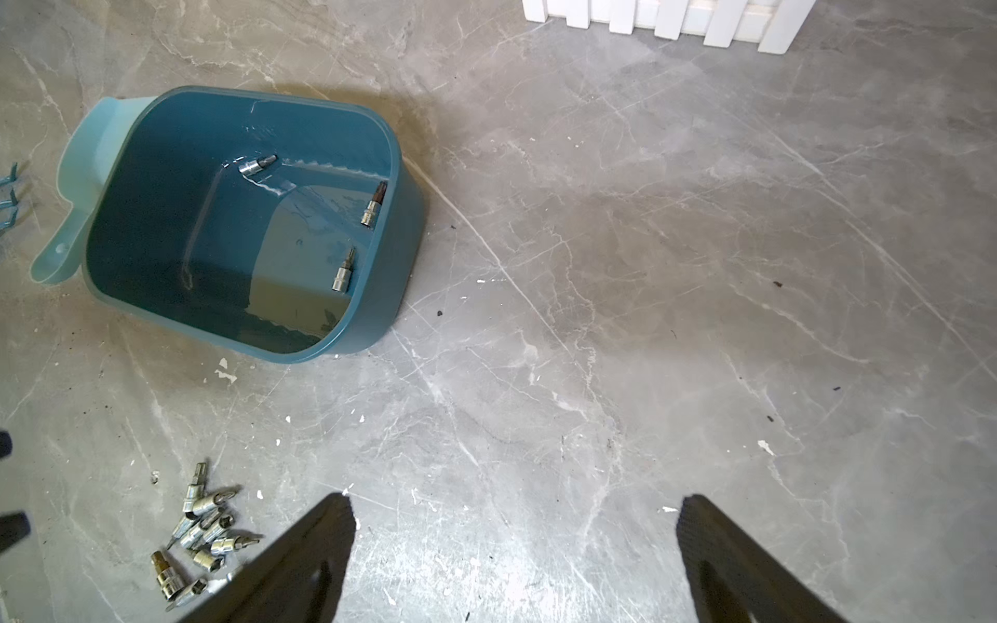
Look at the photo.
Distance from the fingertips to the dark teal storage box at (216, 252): 364 millimetres.
